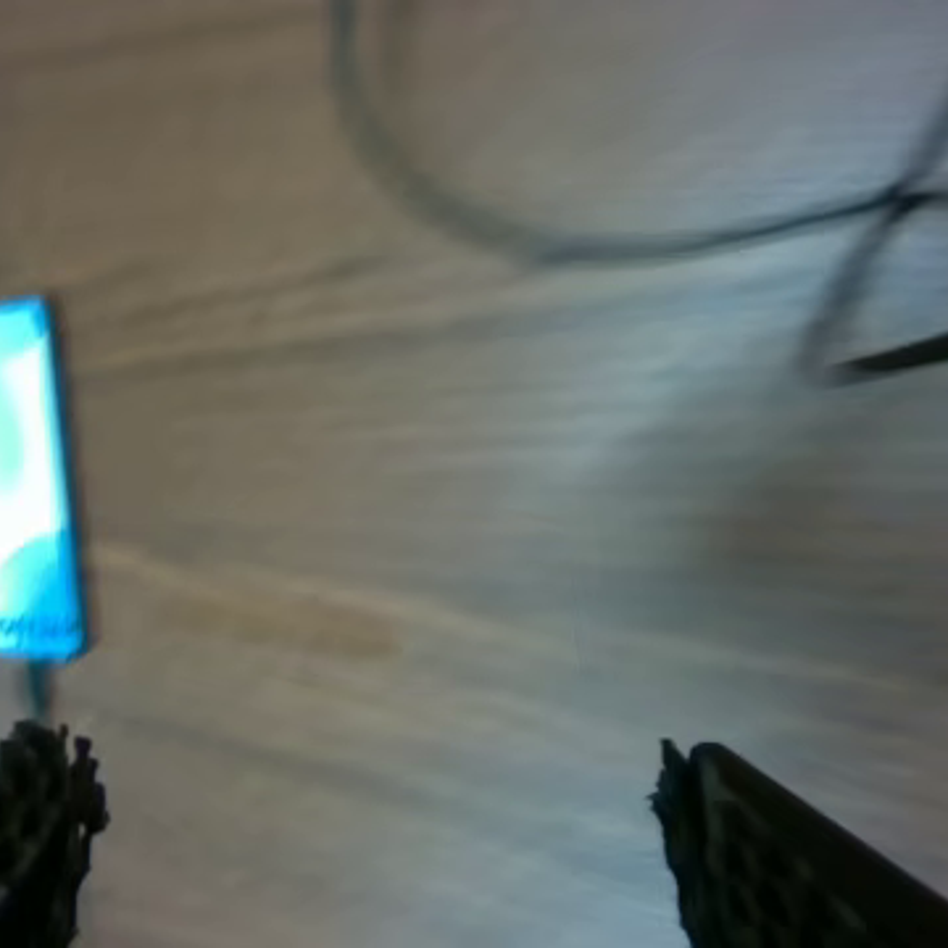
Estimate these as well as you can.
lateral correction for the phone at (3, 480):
17.8 cm to the left
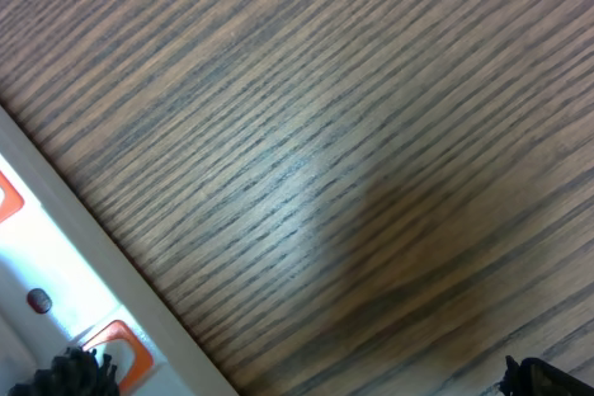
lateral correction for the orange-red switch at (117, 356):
5.2 cm to the left
